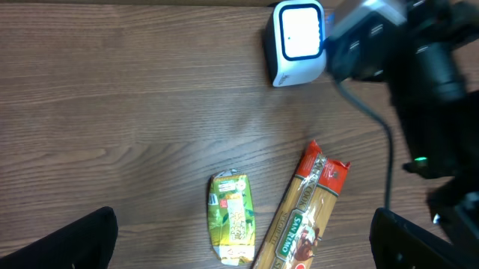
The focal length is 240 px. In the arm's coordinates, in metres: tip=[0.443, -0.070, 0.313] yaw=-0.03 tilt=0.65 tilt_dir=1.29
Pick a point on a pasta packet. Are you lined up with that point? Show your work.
Pasta packet: at (232, 226)
Spot straight below the gripper: (204, 187)
Gap right in the image ≈ 0.043 m
Gap up in the image ≈ -0.058 m
Image right, in the arm's axes = (cos(yaw), sin(yaw)) = (cos(-0.03), sin(-0.03)) = (1.000, -0.030)
Image up, in the arm's axes = (-sin(yaw), cos(yaw)) = (0.030, 1.000)
Move = gap right × image right + gap up × image up = 0.043 × (1.000, -0.030) + (-0.058) × (0.030, 1.000) = (0.041, -0.059) m
New position = tip + move = (0.443, -0.070) + (0.041, -0.059) = (0.484, -0.129) m
Length of the move = √(0.041² + (-0.059)²) = 0.072 m
Lined up (within 0.02 m)? 0.072 ≥ 0.02, so no
